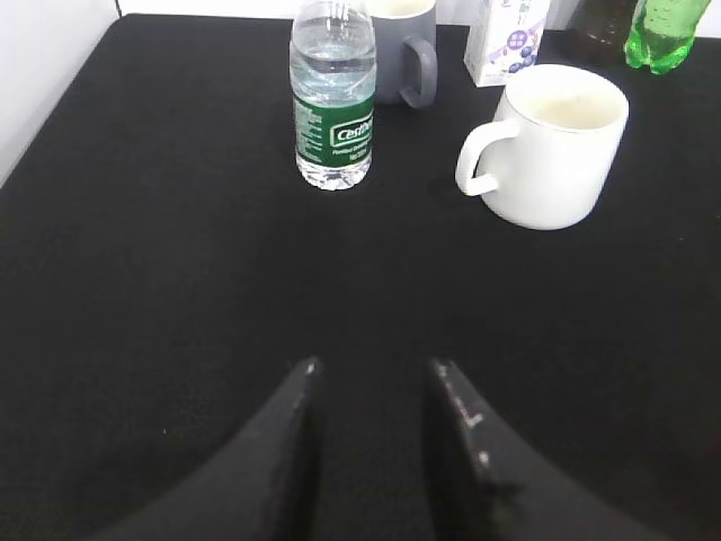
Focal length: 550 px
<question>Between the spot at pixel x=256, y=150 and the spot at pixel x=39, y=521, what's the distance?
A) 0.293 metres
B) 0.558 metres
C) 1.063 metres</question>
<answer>A</answer>
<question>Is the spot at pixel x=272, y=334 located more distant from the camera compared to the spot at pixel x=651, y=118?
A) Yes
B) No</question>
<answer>B</answer>
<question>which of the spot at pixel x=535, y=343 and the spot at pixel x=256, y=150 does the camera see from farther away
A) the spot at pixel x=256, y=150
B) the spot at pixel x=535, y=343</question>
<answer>A</answer>
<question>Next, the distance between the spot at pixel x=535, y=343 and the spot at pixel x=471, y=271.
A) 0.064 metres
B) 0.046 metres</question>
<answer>A</answer>
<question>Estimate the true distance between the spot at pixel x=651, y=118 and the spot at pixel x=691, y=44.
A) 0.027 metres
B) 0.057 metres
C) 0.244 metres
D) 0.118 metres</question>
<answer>D</answer>
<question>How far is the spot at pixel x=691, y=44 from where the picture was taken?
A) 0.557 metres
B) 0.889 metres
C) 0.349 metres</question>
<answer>A</answer>
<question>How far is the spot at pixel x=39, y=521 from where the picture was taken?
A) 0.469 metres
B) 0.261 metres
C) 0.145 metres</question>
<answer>B</answer>
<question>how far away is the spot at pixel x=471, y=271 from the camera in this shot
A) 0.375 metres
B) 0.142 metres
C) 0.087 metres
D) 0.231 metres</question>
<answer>A</answer>
